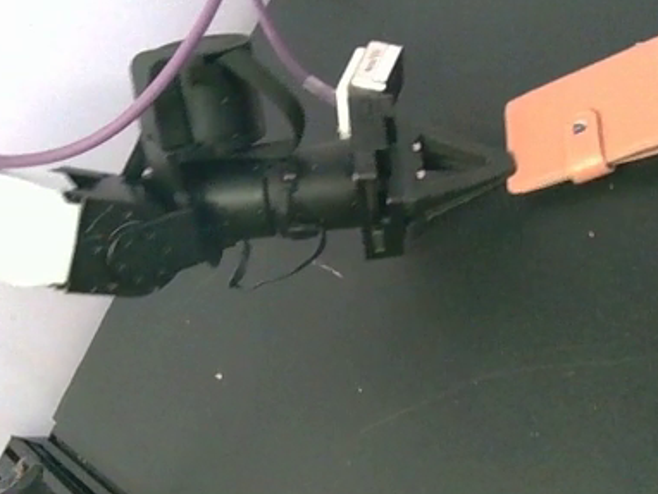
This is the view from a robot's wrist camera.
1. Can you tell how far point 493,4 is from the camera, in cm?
~54.9 cm
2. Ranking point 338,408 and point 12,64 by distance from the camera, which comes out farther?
Point 12,64
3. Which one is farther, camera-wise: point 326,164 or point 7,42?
Point 7,42
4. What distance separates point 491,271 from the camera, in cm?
~42.2 cm
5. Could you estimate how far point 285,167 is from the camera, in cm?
~41.1 cm
